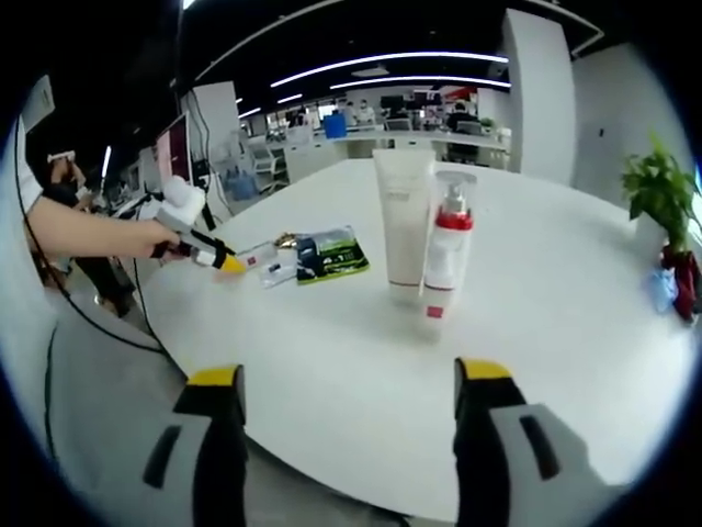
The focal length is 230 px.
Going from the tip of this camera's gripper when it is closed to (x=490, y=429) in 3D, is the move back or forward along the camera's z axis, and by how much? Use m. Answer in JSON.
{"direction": "back", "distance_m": 0.080}

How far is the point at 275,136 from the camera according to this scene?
124.32 inches

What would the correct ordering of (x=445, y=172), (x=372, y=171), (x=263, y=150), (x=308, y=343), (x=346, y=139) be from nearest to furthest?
(x=445, y=172), (x=308, y=343), (x=372, y=171), (x=346, y=139), (x=263, y=150)

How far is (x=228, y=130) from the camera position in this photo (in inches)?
141.20

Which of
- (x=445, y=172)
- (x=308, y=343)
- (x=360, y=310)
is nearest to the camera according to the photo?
(x=445, y=172)

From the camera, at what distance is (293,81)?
13.339ft

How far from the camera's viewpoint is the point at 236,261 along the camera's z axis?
36.7cm

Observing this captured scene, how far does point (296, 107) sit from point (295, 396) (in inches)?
235.67

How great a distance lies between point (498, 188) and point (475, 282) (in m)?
0.535

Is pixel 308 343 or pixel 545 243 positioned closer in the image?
pixel 308 343

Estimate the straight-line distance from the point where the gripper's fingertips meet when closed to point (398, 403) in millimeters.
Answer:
100

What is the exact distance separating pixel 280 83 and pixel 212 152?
90.28 inches

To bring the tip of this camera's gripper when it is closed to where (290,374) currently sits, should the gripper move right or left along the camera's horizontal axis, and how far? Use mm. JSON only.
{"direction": "left", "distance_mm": 75}

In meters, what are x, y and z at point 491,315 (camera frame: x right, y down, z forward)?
(0.180, 0.067, 0.245)

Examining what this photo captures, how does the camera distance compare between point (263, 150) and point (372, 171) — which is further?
point (263, 150)

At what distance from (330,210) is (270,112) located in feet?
18.043

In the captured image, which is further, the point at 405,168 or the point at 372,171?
the point at 372,171

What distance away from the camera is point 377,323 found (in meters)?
0.267

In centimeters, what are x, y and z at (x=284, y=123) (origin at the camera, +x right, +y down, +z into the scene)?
(-150.7, -324.7, 453.8)

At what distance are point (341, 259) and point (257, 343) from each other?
7.55 inches

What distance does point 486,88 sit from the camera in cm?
340.8

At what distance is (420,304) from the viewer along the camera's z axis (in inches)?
11.02

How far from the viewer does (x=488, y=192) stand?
58.7 cm

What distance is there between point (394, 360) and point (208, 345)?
24.2cm

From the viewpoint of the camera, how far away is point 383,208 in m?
0.233

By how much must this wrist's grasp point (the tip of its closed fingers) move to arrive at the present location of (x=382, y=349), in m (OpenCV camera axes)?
(0.025, 0.040, 0.109)

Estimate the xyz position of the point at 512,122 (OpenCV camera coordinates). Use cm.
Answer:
(192.7, -164.6, 181.1)
